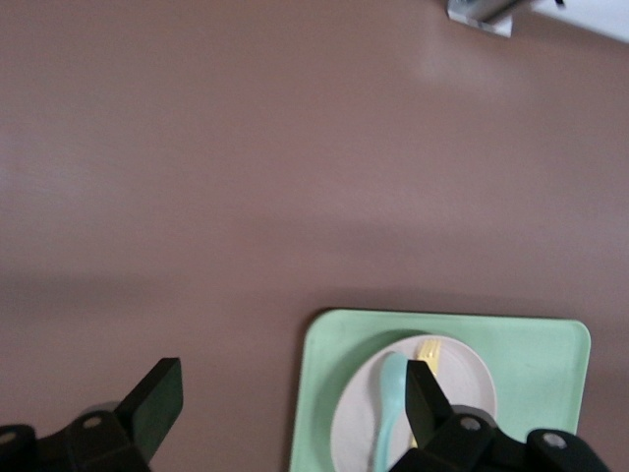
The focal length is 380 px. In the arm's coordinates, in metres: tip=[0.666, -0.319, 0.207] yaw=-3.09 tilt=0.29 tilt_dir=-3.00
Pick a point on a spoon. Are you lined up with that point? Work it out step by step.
Spoon: at (394, 366)
Spot straight below the gripper: (245, 293)
Offset right in the image ≈ 0.151 m
Offset up in the image ≈ -0.087 m
Image right, in the arm's axes = (cos(yaw), sin(yaw)) = (cos(-3.09), sin(-3.09)) = (-0.999, -0.052)
Image up, in the arm's axes = (-sin(yaw), cos(yaw)) = (0.052, -0.999)
Move = offset right * image right + offset up * image up = 0.151 * (-0.999, -0.052) + (-0.087) * (0.052, -0.999) = (-0.155, 0.079) m
Target = tip + move = (0.666, -0.319) + (-0.155, 0.079) = (0.511, -0.240) m
Distance to move = sqrt((-0.155)^2 + 0.079^2) = 0.174 m
Lined up (within 0.02 m)? 0.174 >= 0.02, so no
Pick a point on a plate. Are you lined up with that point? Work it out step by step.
Plate: at (464, 378)
Spot straight below the gripper: (245, 293)
Offset right in the image ≈ 0.238 m
Offset up in the image ≈ -0.113 m
Image right, in the arm's axes = (cos(yaw), sin(yaw)) = (cos(-3.09), sin(-3.09)) = (-0.999, -0.052)
Image up, in the arm's axes = (-sin(yaw), cos(yaw)) = (0.052, -0.999)
Move = offset right * image right + offset up * image up = 0.238 * (-0.999, -0.052) + (-0.113) * (0.052, -0.999) = (-0.244, 0.101) m
Target = tip + move = (0.666, -0.319) + (-0.244, 0.101) = (0.422, -0.218) m
Distance to move = sqrt((-0.244)^2 + 0.101^2) = 0.264 m
Lined up (within 0.02 m)? 0.264 >= 0.02, so no
